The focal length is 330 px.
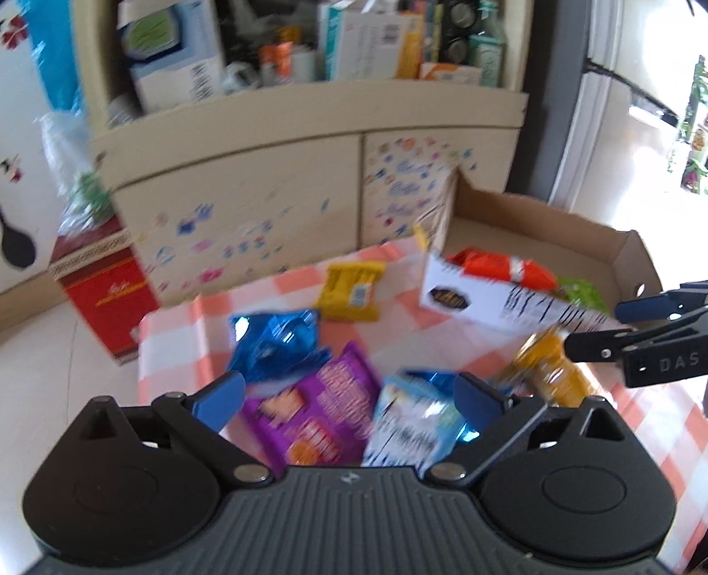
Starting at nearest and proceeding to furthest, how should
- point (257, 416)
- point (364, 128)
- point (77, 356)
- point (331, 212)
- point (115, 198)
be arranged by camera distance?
point (257, 416) → point (115, 198) → point (364, 128) → point (331, 212) → point (77, 356)

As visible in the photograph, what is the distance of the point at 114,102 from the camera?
223 mm

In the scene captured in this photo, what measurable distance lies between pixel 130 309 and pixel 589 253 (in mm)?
783

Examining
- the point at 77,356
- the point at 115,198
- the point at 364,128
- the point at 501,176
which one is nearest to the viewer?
the point at 115,198

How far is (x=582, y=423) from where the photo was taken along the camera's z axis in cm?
6.8

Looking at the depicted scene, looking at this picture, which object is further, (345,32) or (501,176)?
(501,176)

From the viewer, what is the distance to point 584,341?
167 millimetres

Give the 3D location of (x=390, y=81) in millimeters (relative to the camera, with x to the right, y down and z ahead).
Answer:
(39, -220, 307)

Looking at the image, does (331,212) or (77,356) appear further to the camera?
(77,356)

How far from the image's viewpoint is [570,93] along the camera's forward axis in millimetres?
373

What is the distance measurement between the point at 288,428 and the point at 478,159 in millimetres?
415

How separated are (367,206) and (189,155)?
218 millimetres

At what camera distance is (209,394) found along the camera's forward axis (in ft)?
0.334

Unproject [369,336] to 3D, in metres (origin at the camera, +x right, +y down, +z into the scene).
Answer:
(0.015, 0.047, 0.323)

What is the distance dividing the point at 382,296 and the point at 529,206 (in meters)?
0.248

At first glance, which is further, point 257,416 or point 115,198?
point 115,198

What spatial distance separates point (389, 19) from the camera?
25.0 centimetres

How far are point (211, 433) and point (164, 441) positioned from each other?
0.022 m

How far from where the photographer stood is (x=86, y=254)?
421 millimetres

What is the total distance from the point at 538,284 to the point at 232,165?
312 mm

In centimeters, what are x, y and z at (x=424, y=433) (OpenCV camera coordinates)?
(4.3, 8.8, 18.6)

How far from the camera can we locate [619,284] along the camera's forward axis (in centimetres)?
35.7

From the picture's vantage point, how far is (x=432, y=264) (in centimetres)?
30.5
